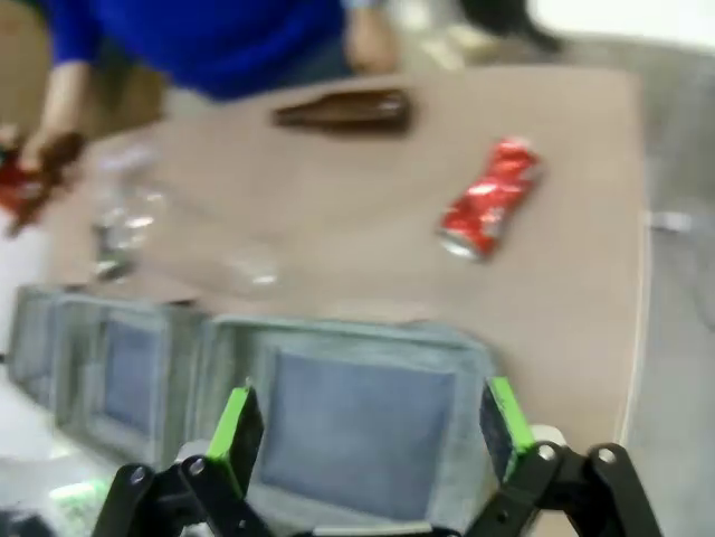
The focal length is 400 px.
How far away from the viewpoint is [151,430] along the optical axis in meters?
0.48

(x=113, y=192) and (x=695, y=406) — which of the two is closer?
(x=113, y=192)

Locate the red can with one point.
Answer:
(488, 200)

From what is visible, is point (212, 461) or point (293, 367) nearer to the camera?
point (212, 461)

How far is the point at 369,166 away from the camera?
0.47 metres

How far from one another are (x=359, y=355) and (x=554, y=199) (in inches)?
9.99

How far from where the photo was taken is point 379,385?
0.39 m

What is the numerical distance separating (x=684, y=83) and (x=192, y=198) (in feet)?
5.21

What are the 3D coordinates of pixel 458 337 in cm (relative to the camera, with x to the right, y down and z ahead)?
(7.7, 4.7, 30.5)

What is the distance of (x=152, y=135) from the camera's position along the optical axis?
70.1 centimetres

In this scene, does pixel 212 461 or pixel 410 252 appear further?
pixel 410 252

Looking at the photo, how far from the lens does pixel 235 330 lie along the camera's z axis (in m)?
0.42

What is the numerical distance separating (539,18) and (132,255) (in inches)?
28.84

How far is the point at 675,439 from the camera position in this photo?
860 millimetres

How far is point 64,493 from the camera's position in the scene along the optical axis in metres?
0.65

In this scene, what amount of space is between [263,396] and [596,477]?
0.40 meters

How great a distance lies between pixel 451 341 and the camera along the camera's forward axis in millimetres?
305

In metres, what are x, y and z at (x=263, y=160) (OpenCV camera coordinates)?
(-0.134, -0.163, 0.547)

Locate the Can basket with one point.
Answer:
[336,333]
